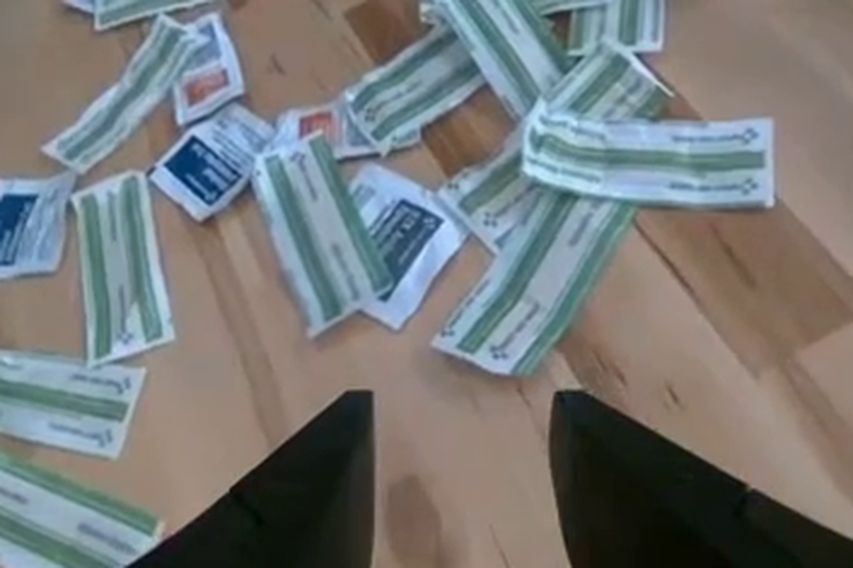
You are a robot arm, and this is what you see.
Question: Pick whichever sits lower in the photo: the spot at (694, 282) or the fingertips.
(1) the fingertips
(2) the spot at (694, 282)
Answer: 1

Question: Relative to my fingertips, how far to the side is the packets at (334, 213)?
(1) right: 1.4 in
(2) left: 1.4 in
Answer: 2

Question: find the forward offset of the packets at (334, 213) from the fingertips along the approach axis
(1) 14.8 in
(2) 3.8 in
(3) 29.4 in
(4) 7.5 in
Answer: 4

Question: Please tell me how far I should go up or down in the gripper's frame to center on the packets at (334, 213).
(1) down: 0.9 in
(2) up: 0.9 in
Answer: 1

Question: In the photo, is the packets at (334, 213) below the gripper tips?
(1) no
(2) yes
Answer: 1

